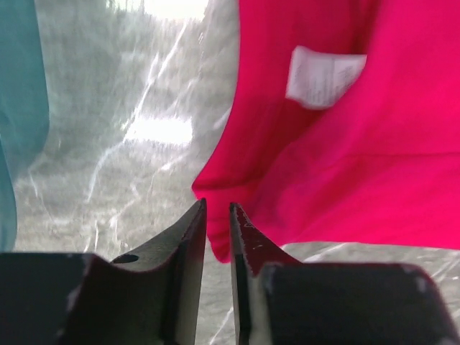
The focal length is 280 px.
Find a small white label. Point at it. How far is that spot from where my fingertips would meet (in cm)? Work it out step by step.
Where the fingertips would meet: at (217, 207), depth: about 14.9 cm
Small white label: at (321, 77), depth: about 15.2 cm
Ahead = object depth - fingertip depth = 15.2 - 14.9 = 0.3 cm
Right of the fingertips: about 5.6 cm
Down from the fingertips: about -7.0 cm
Straight-line distance = sqrt(ahead^2 + right^2 + down^2) = sqrt(0.3^2 + 5.6^2 + (-7.0)^2) = 9.0 cm
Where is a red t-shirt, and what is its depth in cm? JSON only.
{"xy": [363, 169], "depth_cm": 16.9}
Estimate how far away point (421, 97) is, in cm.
14.9
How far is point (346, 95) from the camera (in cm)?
15.3
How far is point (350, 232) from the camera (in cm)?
19.6
